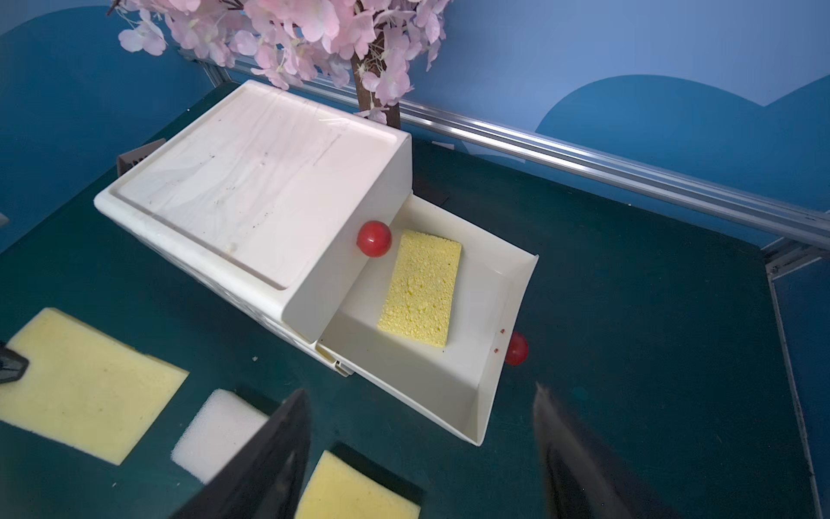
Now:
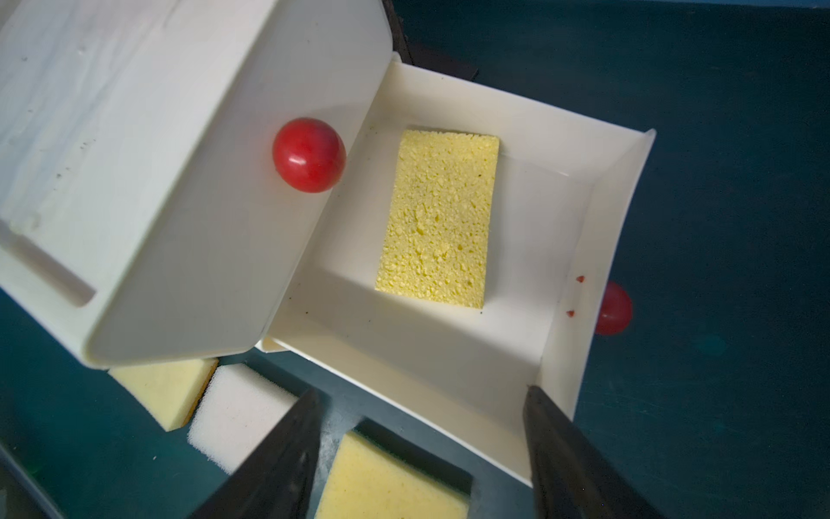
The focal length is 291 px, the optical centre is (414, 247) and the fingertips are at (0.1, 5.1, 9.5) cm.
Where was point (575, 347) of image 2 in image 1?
[495, 372]
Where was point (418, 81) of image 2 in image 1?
[419, 205]
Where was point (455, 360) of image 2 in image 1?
[423, 382]
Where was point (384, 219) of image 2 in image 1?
[388, 282]
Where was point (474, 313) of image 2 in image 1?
[439, 351]
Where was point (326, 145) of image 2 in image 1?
[386, 235]
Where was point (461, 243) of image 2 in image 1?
[435, 303]
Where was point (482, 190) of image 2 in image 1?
[450, 273]
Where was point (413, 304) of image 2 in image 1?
[400, 340]
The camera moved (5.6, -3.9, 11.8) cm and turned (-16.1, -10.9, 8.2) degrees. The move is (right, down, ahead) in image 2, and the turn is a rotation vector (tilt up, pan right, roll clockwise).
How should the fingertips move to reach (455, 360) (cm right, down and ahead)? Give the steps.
In image 1: (423, 382)
Lens distortion: small
Without the rotation = (423, 382) rotated by (16.1, 10.9, -8.2) degrees = (489, 288)
Shift in y = 288 - 360 = -72 px
Pixels from centre = 288 - 247 = 41 px
Depth = (focal length * move down - pixels from centre * move ahead) / shift = (291 * (-3.9) - 41 * 11.8) / (-72) = (-1134.9 - 483.8) / (-72) = -1618.7 / (-72) = 22.5 cm
Right of the camera ~ 3.1 cm
Down from the camera ~ 8.1 cm
Offset = (right, down, depth) - fingertips = (3.1, 8.1, 22.5) - (0.1, 5.1, 9.5) = (3.0, 3.0, 13.0) cm
Between the fingers? no
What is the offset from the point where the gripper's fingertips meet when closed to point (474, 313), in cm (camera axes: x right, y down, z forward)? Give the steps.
In image 1: (439, 351)
Lens distortion: small, but non-square pixels can throw off triangulation
Depth ~ 22.1 cm
Right of the camera ~ 4.6 cm
Down from the camera ~ 4.7 cm
Offset = (right, down, depth) - fingertips = (4.6, 4.7, 22.1) - (0.1, 5.1, 9.5) = (4.5, -0.4, 12.6) cm
Between the fingers? no
